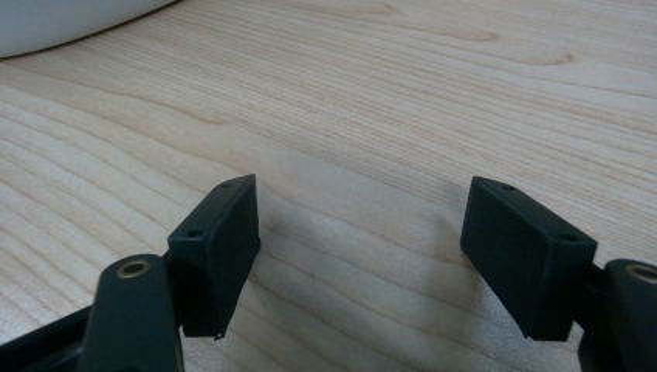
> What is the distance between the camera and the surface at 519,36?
0.164 m.
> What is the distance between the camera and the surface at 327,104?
0.145 m.
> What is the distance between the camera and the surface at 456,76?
0.152 m.
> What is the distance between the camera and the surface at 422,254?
0.112 m.
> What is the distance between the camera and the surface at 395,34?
0.167 m.
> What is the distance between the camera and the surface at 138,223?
0.121 m.
